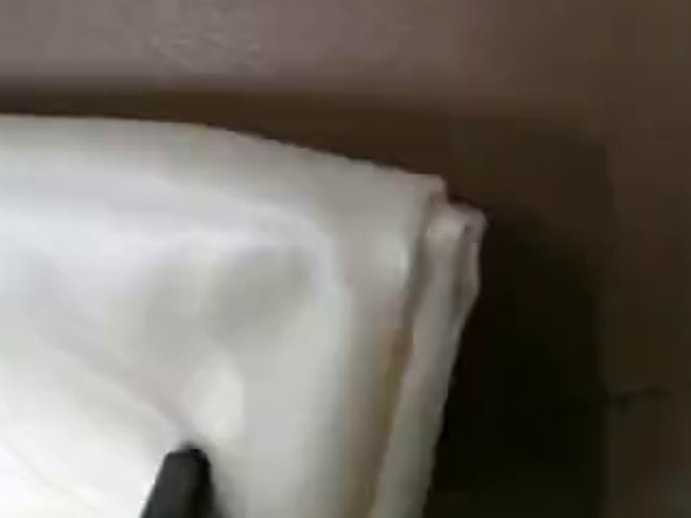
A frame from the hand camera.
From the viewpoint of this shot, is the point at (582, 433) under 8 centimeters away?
no
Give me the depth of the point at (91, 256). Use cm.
12.3 centimeters
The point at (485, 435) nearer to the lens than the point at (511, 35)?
no
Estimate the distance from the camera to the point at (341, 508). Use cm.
11.5 centimeters
